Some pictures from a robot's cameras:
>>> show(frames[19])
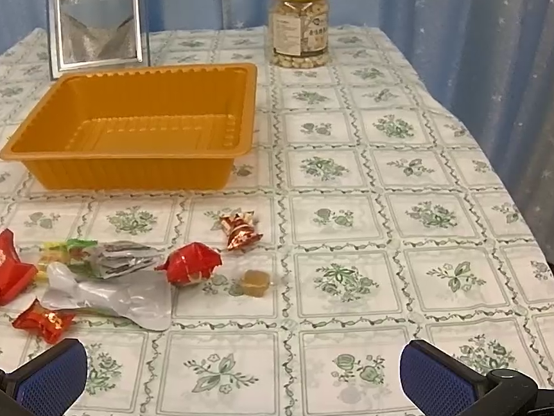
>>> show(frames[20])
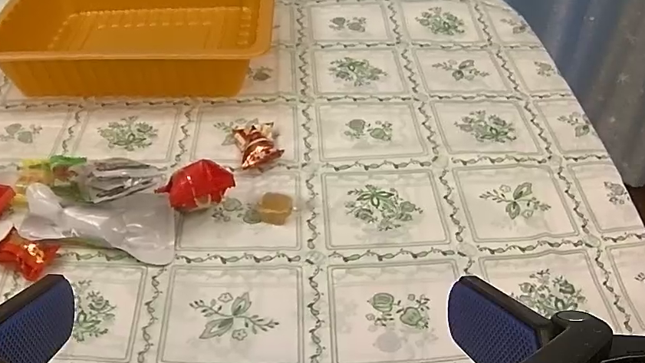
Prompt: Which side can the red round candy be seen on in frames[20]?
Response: Left.

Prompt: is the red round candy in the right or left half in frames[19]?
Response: Left.

